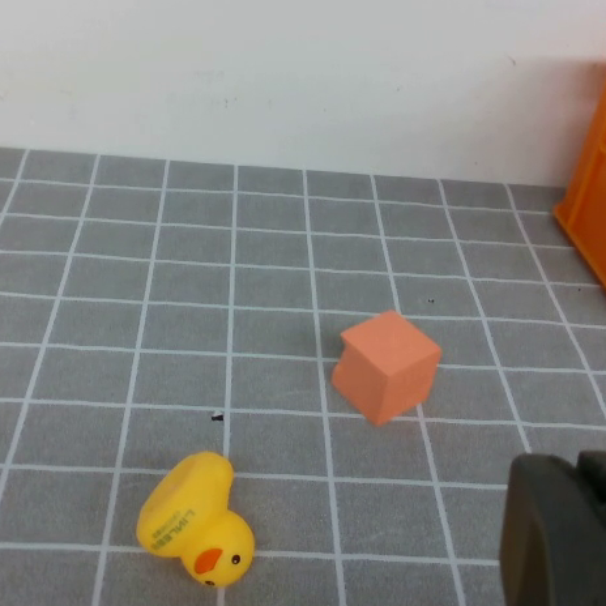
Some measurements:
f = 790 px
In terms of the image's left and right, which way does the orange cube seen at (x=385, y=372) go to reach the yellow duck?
Left
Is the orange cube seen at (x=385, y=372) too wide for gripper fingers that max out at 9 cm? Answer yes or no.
No
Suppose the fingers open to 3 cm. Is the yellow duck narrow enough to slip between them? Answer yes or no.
No
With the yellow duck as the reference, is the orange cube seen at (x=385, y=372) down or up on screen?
Up
